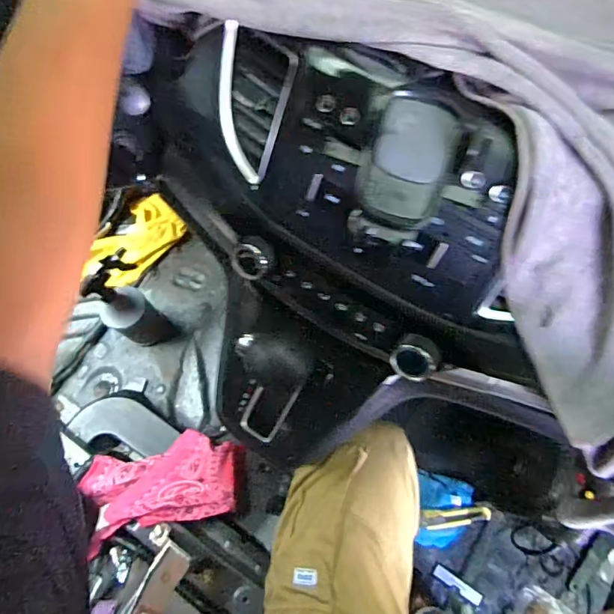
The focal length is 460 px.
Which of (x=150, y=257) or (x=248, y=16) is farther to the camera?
(x=150, y=257)

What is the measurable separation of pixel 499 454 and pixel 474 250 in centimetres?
67.9

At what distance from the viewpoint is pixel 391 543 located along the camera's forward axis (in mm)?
567

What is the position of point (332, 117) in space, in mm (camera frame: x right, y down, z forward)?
(21, -154, 375)

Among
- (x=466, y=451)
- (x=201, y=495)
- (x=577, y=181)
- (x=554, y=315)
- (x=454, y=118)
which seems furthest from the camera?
(x=466, y=451)

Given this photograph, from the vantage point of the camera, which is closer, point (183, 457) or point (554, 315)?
point (554, 315)

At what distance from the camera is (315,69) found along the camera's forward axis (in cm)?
37.6

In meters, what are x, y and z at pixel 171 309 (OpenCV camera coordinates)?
(-0.316, 0.006, 1.076)

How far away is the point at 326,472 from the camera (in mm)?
593

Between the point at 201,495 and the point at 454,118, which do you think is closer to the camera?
the point at 454,118

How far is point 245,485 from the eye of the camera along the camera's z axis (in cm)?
87.0

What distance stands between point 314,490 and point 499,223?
0.410 metres

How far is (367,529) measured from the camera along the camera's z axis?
0.560 meters

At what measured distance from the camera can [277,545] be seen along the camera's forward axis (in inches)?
23.52

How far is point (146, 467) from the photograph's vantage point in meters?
0.847

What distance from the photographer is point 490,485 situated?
0.910 metres

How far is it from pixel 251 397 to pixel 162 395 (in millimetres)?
544

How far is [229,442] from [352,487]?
0.371m

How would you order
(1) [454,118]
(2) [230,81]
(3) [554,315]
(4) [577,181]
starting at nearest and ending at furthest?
(1) [454,118], (4) [577,181], (3) [554,315], (2) [230,81]

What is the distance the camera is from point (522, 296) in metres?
0.374

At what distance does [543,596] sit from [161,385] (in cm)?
86.7

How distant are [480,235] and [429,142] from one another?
10.5 cm

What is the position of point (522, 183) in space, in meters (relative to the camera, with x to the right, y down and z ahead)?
(0.153, -0.088, 0.326)
